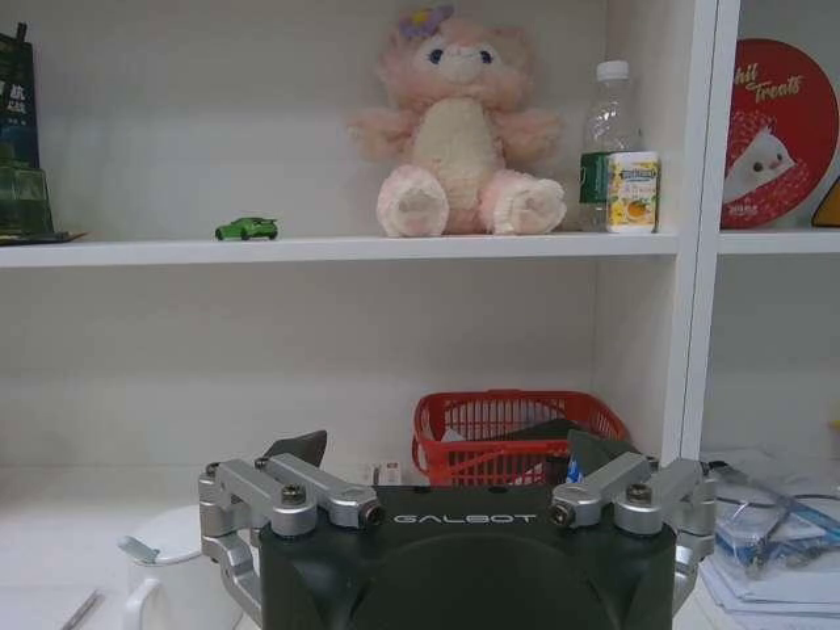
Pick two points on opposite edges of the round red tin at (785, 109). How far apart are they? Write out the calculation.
Real size ≈ 19.6 cm
Opposite edges: (775, 220), (791, 46)
Size in the image = sqrt((791 - 775)^2 + (220 - 46)^2) = 175 px
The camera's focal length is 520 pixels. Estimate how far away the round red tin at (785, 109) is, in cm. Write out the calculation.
Distance = focal length * real size / size in the image = 520 * 19.6 / 175 = 58.2 cm
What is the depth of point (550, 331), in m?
0.738
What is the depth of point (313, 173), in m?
0.701
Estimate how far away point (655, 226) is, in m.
0.518
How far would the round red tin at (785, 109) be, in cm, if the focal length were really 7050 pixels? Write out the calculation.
Distance = focal length * real size / size in the image = 7050 * 19.6 / 175 = 789.6 cm
